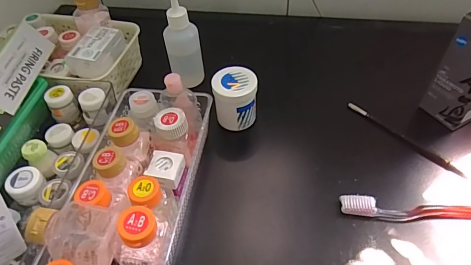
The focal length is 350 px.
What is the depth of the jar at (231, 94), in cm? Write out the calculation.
Edges: (235, 66), (235, 131)
True size ≈ 8.5 cm
Size in pixels = 131 - 66 = 65 px
Depth = focal length * true size / size in pixels = 350 * 8.5 / 65 = 45.8 cm
